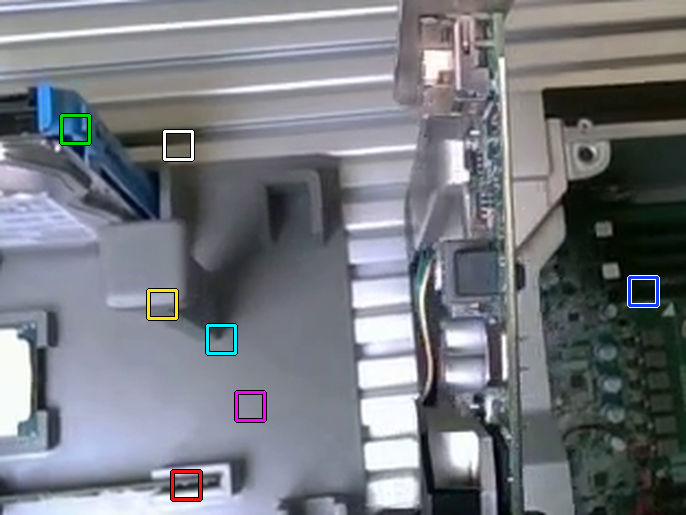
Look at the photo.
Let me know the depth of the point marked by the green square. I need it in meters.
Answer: Roughly 0.296 m
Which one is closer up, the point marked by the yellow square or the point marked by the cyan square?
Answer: The point marked by the yellow square
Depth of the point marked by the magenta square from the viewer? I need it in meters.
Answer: Roughly 0.424 m
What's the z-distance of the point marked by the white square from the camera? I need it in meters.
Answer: Roughly 0.453 m
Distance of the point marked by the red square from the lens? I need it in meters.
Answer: Roughly 0.399 m
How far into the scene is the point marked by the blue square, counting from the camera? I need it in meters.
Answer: Roughly 0.412 m
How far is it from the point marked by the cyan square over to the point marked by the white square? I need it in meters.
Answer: Roughly 0.105 m
